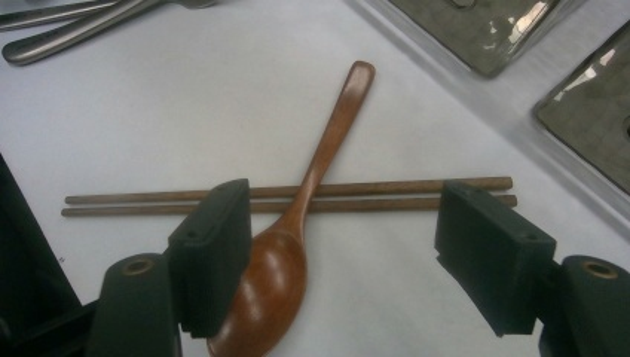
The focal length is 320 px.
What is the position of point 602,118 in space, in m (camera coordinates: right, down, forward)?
(0.147, -0.031, 0.164)

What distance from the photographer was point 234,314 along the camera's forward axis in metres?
0.15

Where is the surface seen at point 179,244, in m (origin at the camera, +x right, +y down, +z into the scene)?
(-0.028, 0.014, 0.067)

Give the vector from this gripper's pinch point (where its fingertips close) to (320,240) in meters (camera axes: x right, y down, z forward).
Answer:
(-0.006, 0.027, 0.064)

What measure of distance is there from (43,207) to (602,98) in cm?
30.4

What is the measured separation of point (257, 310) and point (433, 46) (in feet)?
0.64

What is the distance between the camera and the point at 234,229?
8.4cm

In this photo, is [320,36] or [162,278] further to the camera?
[320,36]

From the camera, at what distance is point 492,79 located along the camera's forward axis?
0.681ft

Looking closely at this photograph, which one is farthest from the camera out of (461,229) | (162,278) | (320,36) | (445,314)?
(320,36)

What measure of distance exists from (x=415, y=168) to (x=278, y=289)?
4.02 inches

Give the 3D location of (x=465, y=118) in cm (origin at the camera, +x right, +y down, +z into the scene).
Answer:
(9.3, -3.7, 19.9)

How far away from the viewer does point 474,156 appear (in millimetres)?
191

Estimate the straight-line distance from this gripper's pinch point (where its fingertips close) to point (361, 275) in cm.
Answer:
7.4

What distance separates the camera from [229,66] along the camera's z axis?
214mm

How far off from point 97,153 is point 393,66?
0.19 m

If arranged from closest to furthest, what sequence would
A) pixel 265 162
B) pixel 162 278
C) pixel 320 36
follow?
pixel 162 278
pixel 265 162
pixel 320 36

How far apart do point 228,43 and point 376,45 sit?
10.1 centimetres

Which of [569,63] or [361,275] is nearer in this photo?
[361,275]

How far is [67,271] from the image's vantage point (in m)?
0.17

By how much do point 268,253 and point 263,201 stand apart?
0.119ft

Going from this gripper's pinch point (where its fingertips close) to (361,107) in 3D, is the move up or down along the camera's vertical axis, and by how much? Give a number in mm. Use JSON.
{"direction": "up", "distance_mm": 51}

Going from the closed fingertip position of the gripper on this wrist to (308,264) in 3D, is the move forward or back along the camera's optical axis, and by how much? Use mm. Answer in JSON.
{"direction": "forward", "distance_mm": 60}

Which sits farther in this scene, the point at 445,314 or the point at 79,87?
the point at 79,87

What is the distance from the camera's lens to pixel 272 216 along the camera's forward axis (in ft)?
0.59

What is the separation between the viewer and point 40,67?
0.22m

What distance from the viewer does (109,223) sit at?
0.18 m
